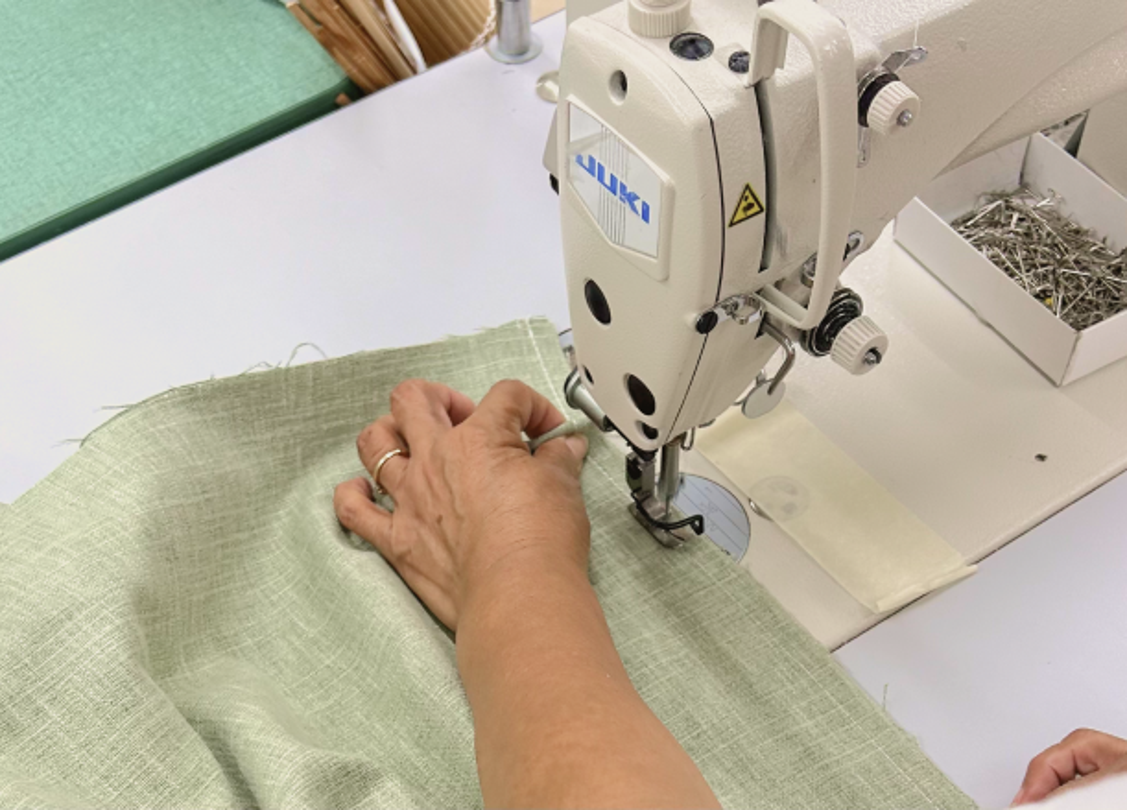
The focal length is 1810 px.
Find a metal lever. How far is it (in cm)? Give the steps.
Location: (773, 384)
Edge pixels: (755, 417), (784, 334)
Apparent span = √((784 - 755)² + (417 - 334)²) = 88 px
Real span ≈ 3.3 cm
Distance = focal length · real span / apparent span = 1810 · 3.3 / 88 = 67.9 cm
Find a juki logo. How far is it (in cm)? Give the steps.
Location: (615, 185)
Edge pixels: (576, 155), (648, 216)
Apparent span = √((648 - 576)² + (216 - 155)²) = 94 px
Real span ≈ 3.1 cm
Distance = focal length · real span / apparent span = 1810 · 3.1 / 94 = 59.7 cm
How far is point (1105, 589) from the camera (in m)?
0.73
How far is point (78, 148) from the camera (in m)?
0.93
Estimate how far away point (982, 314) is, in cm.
82.3
